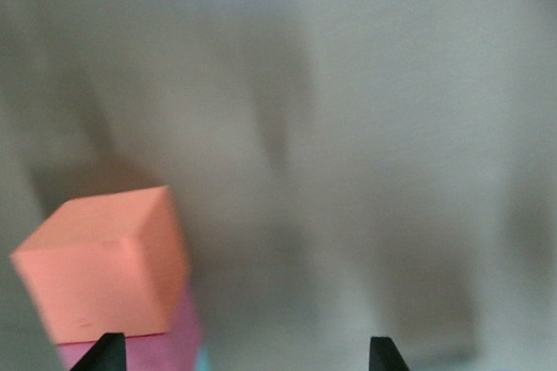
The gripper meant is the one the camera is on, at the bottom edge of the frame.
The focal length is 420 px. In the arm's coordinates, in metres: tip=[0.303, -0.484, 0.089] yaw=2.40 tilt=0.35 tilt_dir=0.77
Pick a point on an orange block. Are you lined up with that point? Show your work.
Orange block: pixel (104, 267)
Going straight down, the gripper lands at: (260, 234)
Offset right in the picture ≈ -0.071 m
Offset up in the picture ≈ 0.016 m, after correcting for the viewing angle (in raw pixels, the point is below the landing spot)
Picture right, in the arm's axes = (cos(yaw), sin(yaw)) = (cos(2.40), sin(2.40)) = (-0.737, 0.675)
Picture up, in the arm's axes = (-sin(yaw), cos(yaw)) = (-0.675, -0.737)
Move = offset right · picture right + offset up · picture up = -0.071 · (-0.737, 0.675) + 0.016 · (-0.675, -0.737) = (0.042, -0.060) m
New position = tip + move = (0.303, -0.484) + (0.042, -0.060) = (0.345, -0.544) m
Distance to move = √(0.042² + (-0.060)²) = 0.073 m
Lined up (within 0.02 m)? 0.073 ≥ 0.02, so no
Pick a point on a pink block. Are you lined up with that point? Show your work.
Pink block: pixel (160, 359)
Going straight down, the gripper lands at: (260, 234)
Offset right in the picture ≈ -0.055 m
Offset up in the picture ≈ -0.049 m
Picture right, in the arm's axes = (cos(yaw), sin(yaw)) = (cos(2.40), sin(2.40)) = (-0.737, 0.675)
Picture up, in the arm's axes = (-sin(yaw), cos(yaw)) = (-0.675, -0.737)
Move = offset right · picture right + offset up · picture up = -0.055 · (-0.737, 0.675) + (-0.049) · (-0.675, -0.737) = (0.074, -0.001) m
New position = tip + move = (0.303, -0.484) + (0.074, -0.001) = (0.377, -0.485) m
Distance to move = √(0.074² + (-0.001)²) = 0.074 m
Lined up (within 0.02 m)? 0.074 ≥ 0.02, so no
